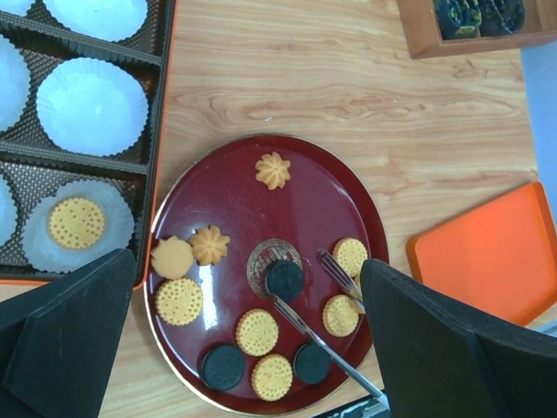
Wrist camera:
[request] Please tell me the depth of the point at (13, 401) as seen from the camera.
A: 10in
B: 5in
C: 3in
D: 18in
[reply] C
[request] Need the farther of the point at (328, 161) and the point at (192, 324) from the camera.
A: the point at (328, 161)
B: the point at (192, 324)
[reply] A
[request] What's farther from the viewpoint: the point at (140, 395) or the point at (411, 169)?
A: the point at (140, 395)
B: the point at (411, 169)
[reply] B
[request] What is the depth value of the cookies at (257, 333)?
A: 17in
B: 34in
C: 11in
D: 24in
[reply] A
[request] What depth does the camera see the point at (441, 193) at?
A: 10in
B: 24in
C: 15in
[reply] B
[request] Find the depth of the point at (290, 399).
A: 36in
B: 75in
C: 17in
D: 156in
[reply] C
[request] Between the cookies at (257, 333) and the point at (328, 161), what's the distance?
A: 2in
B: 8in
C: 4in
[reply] B
